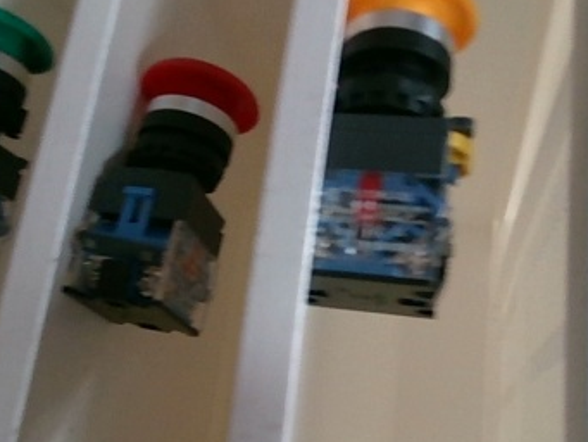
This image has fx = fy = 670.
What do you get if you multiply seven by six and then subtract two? Seven times six is 42, and taking away two leaves 40.
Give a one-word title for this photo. Buttons
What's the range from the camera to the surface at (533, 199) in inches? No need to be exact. ~9 inches
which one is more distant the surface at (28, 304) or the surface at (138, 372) the surface at (138, 372)
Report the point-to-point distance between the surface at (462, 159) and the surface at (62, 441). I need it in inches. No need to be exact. ~5 inches
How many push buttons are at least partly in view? Three buttons
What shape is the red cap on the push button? Round, like a mushroom head
